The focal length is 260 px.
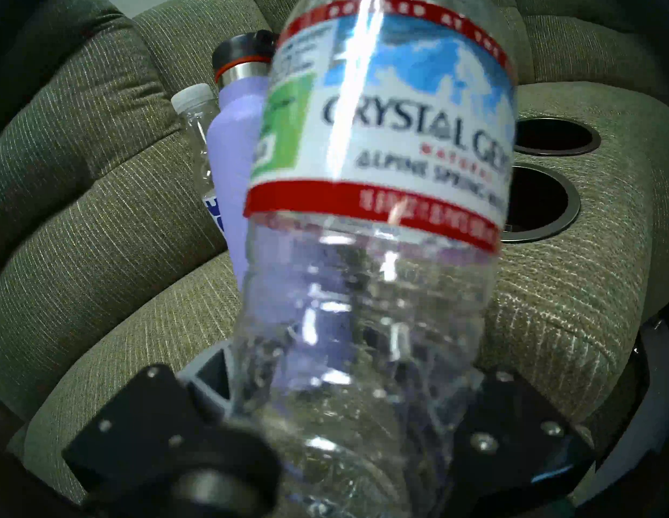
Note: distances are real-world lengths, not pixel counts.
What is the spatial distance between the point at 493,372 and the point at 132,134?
18.44 inches

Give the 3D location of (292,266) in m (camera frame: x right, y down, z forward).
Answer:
(-0.011, 0.002, 0.065)

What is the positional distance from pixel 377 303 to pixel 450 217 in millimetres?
27

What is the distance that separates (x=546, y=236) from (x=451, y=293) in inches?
5.14

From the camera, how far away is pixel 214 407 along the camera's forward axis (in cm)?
7.3

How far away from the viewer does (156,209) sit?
342mm

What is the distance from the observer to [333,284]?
0.202ft

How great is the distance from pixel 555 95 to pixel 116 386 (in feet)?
2.73

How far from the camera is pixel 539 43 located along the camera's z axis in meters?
0.53

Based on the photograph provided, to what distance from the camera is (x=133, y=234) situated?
0.33m

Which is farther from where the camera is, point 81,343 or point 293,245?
point 81,343

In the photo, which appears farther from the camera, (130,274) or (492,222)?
(130,274)

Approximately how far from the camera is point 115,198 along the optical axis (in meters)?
0.32

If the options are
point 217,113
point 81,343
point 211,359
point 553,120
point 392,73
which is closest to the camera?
point 392,73

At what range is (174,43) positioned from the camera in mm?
404

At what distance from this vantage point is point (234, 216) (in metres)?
0.15

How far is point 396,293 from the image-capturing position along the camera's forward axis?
61 millimetres

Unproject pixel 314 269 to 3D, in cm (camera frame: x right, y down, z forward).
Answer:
(-0.5, 0.3, 6.3)

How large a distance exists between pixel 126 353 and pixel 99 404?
0.07 meters

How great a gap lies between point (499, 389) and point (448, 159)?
65mm

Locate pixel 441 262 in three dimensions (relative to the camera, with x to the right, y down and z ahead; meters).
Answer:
(0.026, 0.001, 0.063)

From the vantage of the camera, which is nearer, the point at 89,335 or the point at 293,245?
the point at 293,245

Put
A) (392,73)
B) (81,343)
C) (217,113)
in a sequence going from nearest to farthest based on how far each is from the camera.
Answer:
(392,73) → (217,113) → (81,343)
